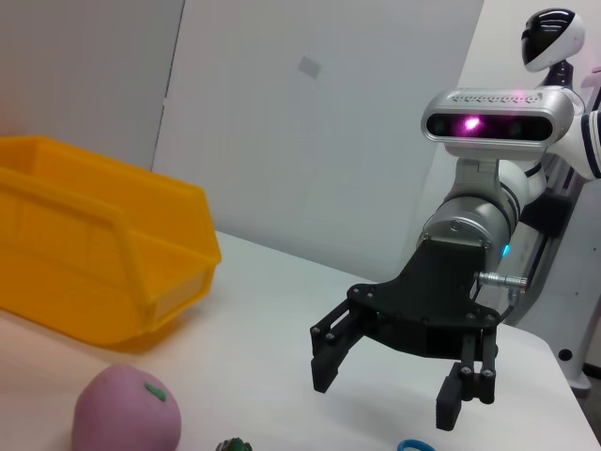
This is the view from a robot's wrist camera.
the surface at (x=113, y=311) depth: 43.6 cm
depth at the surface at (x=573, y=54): 194.6 cm
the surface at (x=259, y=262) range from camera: 75.3 cm
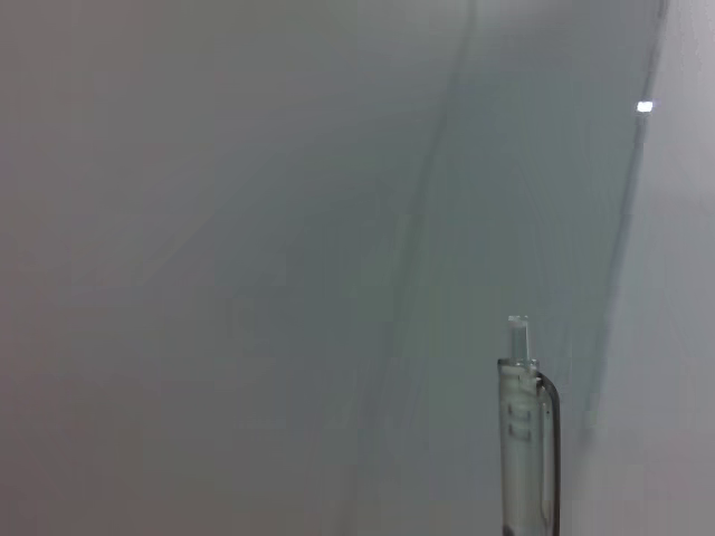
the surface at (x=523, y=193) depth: 61.5 cm
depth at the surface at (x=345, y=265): 43.9 cm
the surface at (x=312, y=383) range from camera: 41.9 cm
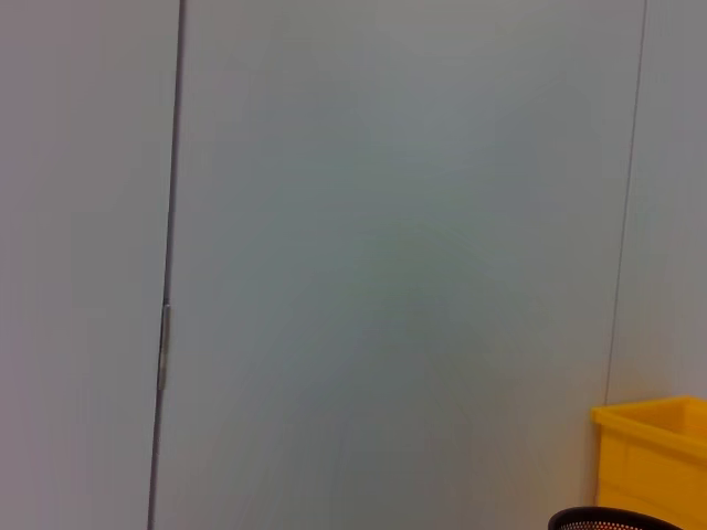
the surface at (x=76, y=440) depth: 36.4 cm
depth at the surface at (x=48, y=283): 34.9 cm
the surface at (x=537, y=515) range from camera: 54.4 cm
